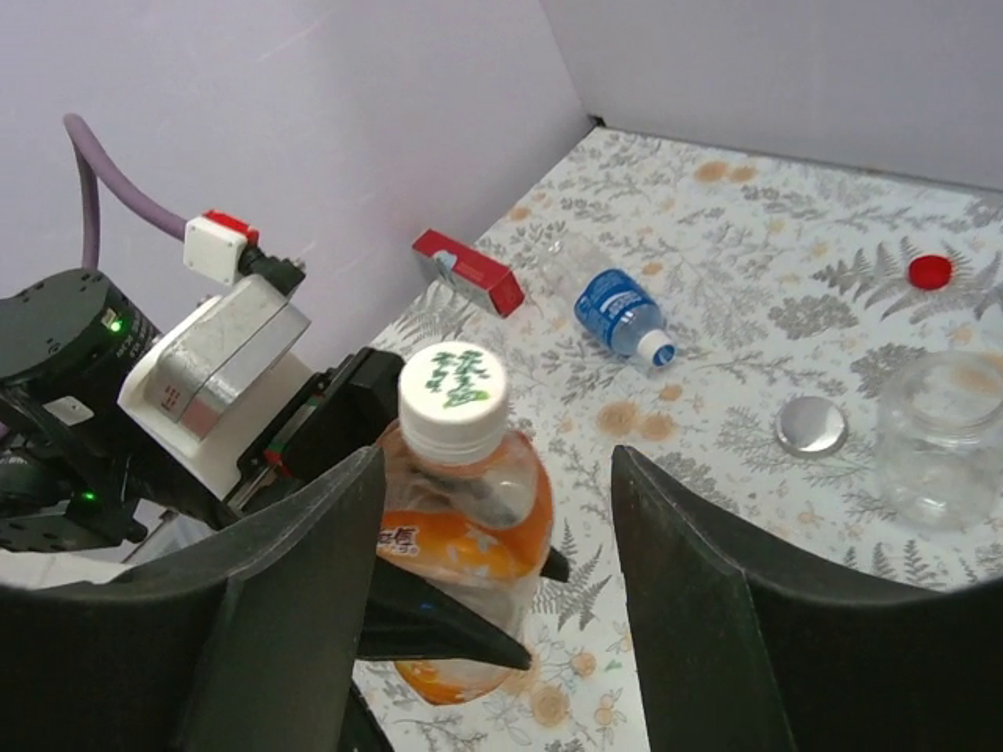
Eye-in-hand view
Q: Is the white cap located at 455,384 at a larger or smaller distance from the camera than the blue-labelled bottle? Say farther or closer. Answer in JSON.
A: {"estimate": "closer"}
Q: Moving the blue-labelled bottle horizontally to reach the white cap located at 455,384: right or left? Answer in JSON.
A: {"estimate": "left"}
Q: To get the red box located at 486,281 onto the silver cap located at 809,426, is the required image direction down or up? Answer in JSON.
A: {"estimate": "down"}
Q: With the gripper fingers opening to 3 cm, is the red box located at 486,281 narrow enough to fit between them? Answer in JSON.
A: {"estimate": false}
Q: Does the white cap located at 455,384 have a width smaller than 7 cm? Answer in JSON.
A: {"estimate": true}
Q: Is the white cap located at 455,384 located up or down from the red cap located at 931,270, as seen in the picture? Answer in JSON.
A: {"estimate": "down"}
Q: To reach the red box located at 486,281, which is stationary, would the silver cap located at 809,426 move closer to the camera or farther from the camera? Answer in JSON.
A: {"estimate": "farther"}
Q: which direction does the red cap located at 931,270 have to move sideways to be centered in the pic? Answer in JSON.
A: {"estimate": "left"}
